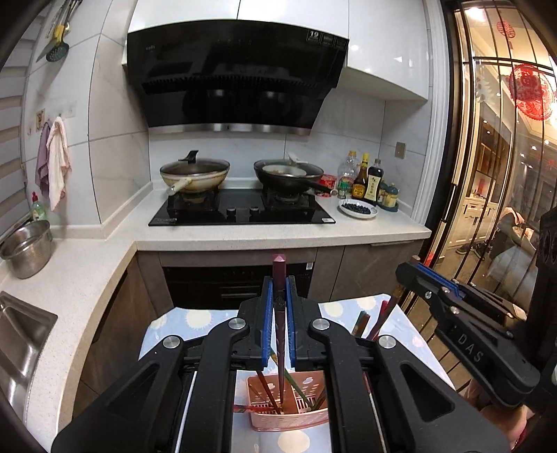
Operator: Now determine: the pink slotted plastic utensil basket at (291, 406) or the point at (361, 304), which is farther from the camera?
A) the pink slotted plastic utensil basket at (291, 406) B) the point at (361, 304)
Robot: B)
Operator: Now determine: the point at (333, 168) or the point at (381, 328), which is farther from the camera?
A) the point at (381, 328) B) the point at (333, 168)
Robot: B)
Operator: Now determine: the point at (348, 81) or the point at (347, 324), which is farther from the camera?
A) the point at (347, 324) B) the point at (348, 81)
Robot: B)
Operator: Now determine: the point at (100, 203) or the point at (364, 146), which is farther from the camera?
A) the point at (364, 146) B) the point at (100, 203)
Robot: A)
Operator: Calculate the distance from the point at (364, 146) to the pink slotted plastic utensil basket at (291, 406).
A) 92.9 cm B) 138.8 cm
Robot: B)
